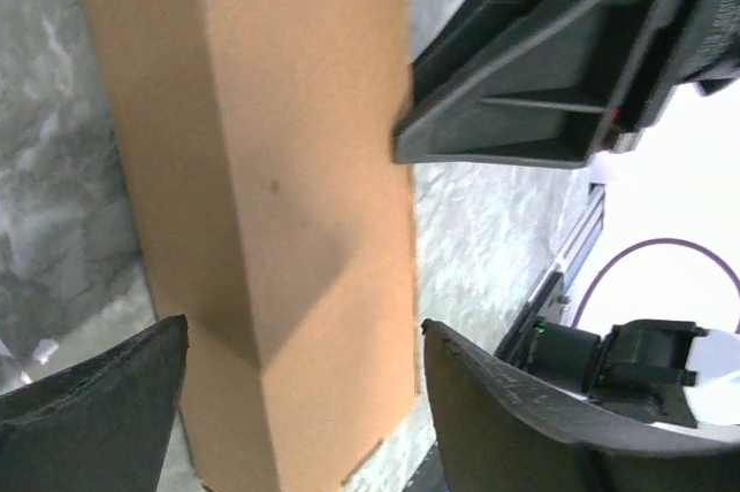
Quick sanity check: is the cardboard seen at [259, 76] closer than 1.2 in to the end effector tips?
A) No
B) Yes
A
